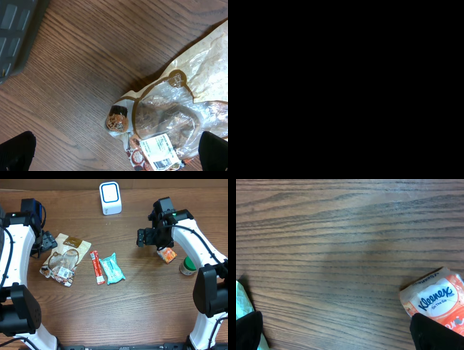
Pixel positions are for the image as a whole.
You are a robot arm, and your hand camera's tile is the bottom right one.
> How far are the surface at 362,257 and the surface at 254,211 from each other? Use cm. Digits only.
13.6
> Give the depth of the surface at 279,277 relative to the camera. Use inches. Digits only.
7.3
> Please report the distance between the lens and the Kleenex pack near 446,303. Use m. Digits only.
0.133
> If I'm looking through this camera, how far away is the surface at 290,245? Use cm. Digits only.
17.3
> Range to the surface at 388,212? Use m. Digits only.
0.150
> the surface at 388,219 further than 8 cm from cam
Yes.
